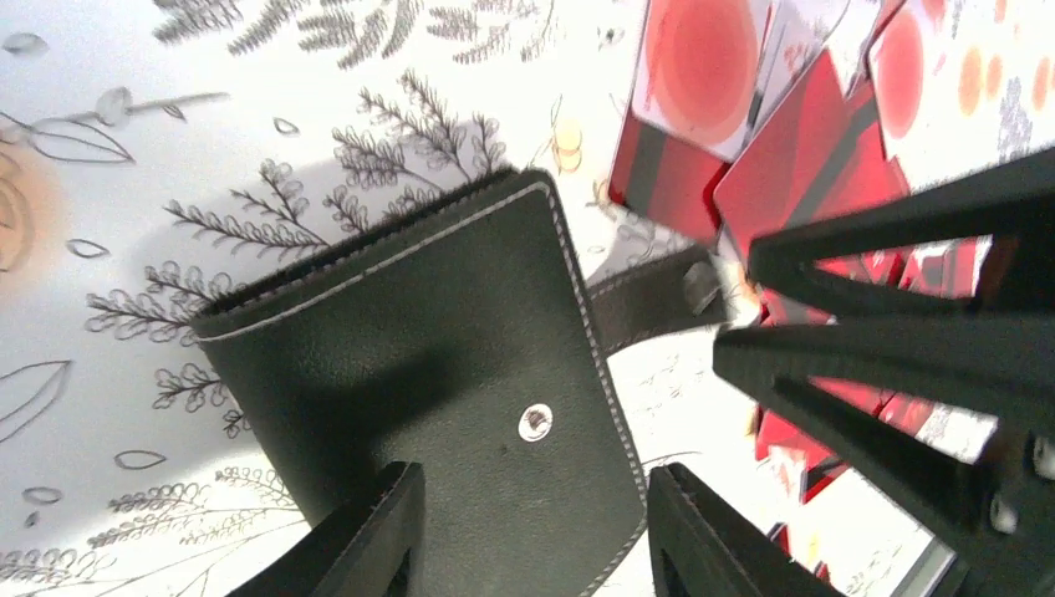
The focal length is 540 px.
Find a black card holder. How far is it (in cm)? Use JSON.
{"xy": [408, 351], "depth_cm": 10.3}
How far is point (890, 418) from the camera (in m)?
0.29
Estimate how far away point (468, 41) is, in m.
0.12
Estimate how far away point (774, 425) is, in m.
0.22
